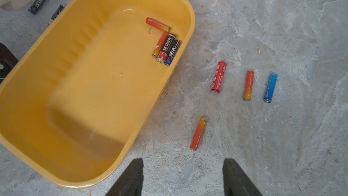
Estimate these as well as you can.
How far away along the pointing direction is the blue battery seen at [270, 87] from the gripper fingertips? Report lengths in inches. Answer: 5.8 in
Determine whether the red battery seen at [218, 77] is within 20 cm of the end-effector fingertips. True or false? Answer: True
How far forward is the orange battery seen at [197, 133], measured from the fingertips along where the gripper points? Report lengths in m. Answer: 0.102 m
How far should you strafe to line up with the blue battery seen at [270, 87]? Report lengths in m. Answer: 0.133 m to the right
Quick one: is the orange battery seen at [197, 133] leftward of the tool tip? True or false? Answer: False
